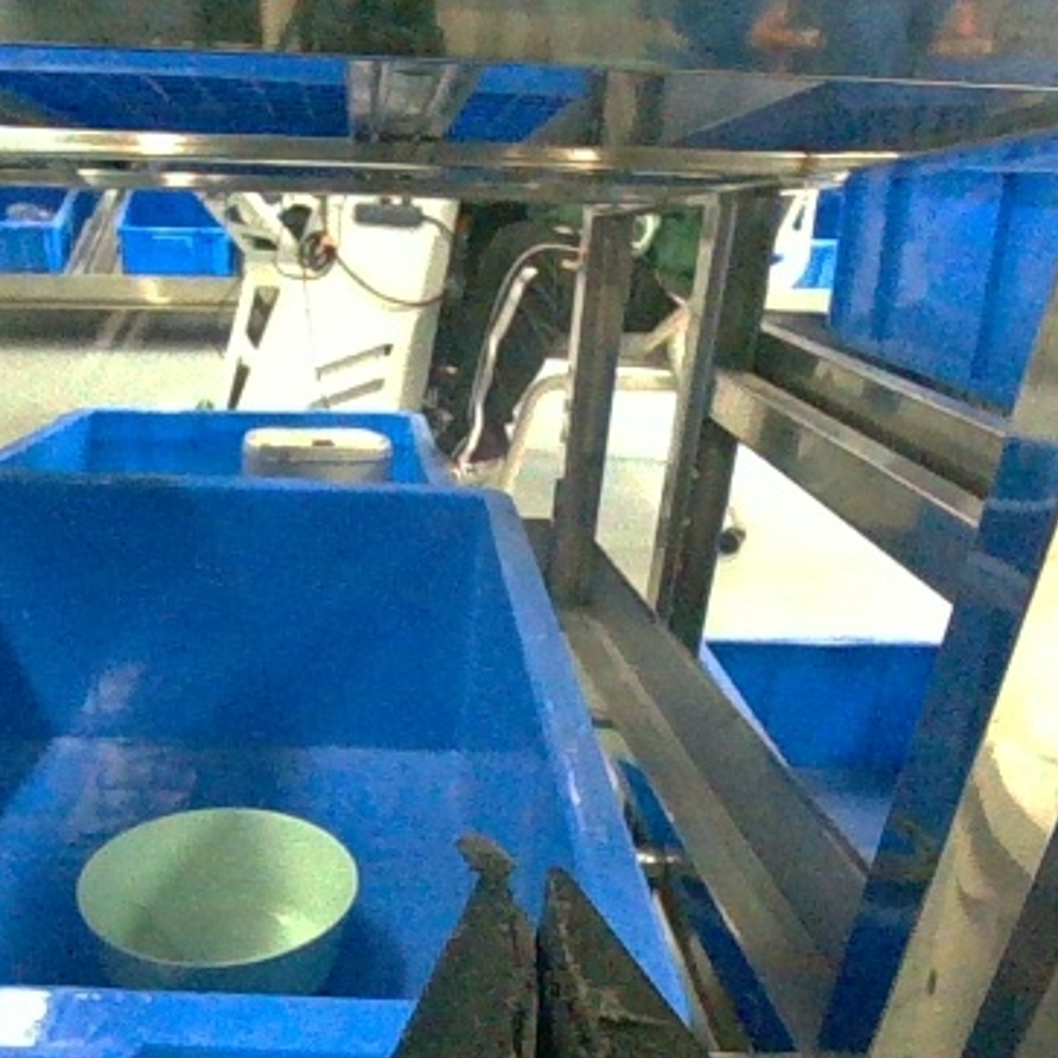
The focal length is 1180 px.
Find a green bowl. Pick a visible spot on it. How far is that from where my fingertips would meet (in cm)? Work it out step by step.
Where the fingertips would meet: pixel (522, 907), depth ≈ 10.1 cm
Green bowl: pixel (202, 902), depth ≈ 55.8 cm
Forward = object depth - fingertip depth = 55.8 - 10.1 = 45.7 cm
Right of the fingertips ≈ -11.1 cm
Down from the fingertips ≈ 10.1 cm
Total distance = √(forward² + right² + down²) = √(45.7² + (-11.1)² + 10.1²) = 48.1 cm
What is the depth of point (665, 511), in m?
1.060
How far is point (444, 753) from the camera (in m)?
0.734
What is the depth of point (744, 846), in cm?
67.0
